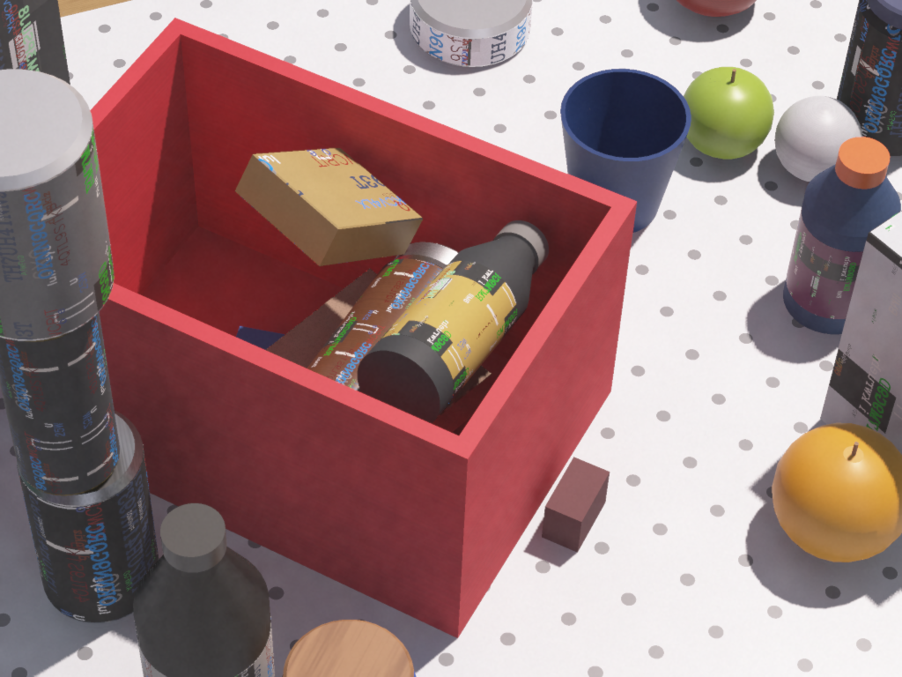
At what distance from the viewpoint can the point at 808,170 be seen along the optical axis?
1415 mm

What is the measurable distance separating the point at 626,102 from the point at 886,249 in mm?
274

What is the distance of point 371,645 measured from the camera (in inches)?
43.17

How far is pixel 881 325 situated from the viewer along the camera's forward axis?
48.14 inches

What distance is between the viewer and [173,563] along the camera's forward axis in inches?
39.70

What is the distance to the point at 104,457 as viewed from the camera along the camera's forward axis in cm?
111.1

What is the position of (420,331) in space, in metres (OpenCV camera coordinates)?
(-0.016, -0.003, 1.130)

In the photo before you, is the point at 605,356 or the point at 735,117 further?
the point at 735,117

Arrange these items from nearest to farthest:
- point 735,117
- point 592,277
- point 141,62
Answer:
point 592,277, point 141,62, point 735,117

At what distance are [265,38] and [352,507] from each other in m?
0.465

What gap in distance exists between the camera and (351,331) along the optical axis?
47.14 inches

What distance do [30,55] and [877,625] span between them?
620 mm

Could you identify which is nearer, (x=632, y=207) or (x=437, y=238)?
(x=632, y=207)

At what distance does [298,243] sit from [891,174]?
0.463 m

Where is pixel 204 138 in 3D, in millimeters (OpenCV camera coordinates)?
(-151, -122, 1333)

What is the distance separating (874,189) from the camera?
1.285 metres

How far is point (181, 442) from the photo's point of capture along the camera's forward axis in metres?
1.213
